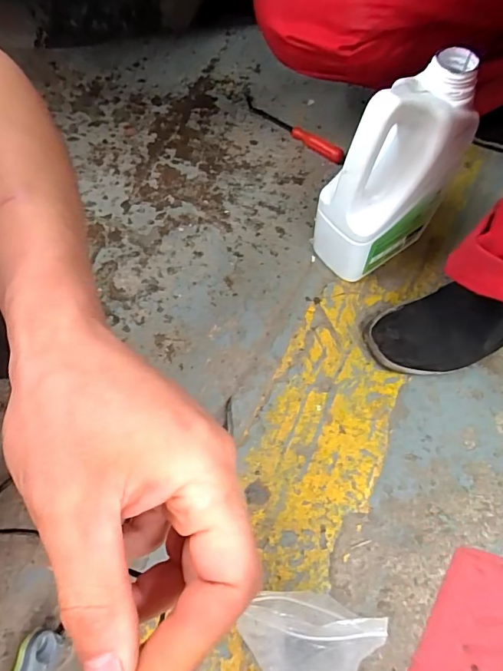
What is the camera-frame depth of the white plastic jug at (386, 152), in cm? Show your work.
Edges: (464, 47), (341, 280)
Physical size parallel to the image plane ≈ 30.7 cm
Apparent size = √((464 - 341)² + (280 - 47)²) = 263 px
Focal length ≈ 450 px
Distance = focal length · physical size / apparent size = 450 · 30.7 / 263 = 52.5 cm
